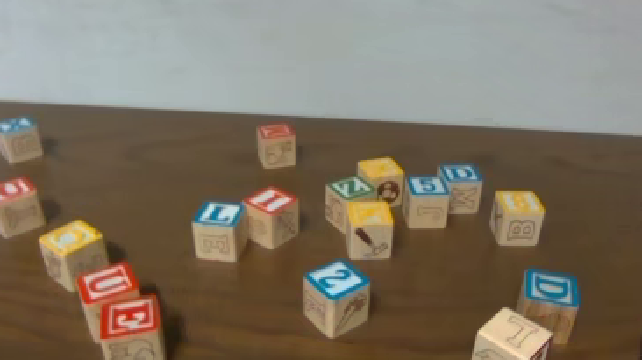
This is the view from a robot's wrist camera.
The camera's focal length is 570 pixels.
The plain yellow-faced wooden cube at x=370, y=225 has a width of 32 millimeters.
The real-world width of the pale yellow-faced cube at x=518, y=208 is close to 36 millimeters.
